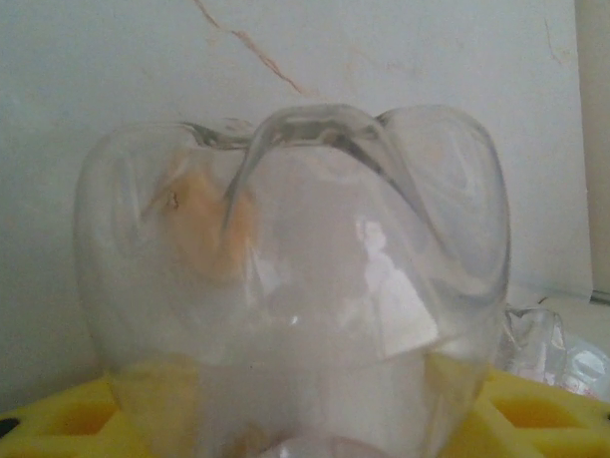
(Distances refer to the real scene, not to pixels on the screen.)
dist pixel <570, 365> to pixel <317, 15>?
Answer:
26.8 centimetres
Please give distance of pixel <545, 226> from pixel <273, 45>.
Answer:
32.3 centimetres
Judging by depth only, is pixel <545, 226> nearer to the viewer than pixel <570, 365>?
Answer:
no
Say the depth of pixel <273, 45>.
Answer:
10.6 centimetres
